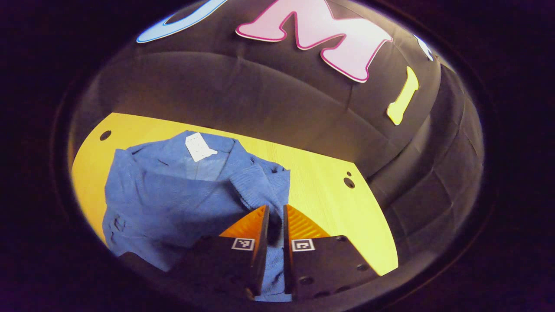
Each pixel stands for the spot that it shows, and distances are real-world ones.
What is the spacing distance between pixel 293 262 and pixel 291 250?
0.036ft

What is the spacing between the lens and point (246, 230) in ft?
0.309

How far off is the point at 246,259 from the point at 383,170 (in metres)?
0.679

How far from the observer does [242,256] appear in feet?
0.193

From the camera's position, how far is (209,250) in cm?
5.9

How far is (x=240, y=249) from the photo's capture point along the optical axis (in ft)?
0.213

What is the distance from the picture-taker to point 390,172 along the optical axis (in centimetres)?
49.4

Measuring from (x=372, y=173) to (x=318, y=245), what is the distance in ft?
2.051

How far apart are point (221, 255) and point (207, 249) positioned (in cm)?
1.0

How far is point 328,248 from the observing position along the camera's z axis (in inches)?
2.48

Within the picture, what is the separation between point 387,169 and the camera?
0.492 meters

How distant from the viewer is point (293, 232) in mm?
90

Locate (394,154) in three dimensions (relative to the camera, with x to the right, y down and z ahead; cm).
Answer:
(52.0, -2.2, 44.6)

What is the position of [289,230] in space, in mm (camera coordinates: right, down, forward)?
(10, 62, 93)
